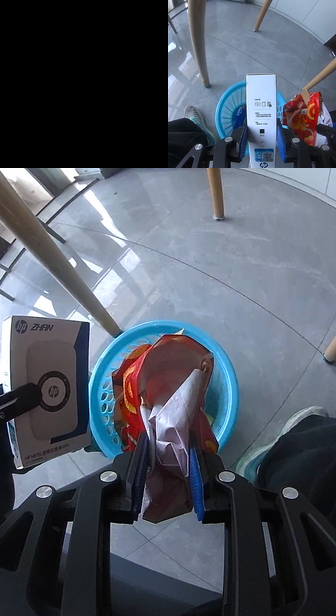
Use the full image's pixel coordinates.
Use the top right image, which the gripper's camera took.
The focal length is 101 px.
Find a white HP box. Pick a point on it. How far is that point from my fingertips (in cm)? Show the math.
Where the fingertips would meet: at (261, 123), depth ≈ 13.1 cm
White HP box: at (261, 110), depth ≈ 9.5 cm
Forward = object depth - fingertip depth = 9.5 - 13.1 = -3.6 cm
Right of the fingertips ≈ 0.0 cm
Down from the fingertips ≈ -2.2 cm
Straight-line distance = sqrt(forward^2 + right^2 + down^2) = sqrt((-3.6)^2 + 0.0^2 + (-2.2)^2) = 4.2 cm
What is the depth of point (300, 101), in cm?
17.7
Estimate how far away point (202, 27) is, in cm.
18.0
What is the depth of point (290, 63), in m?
0.75
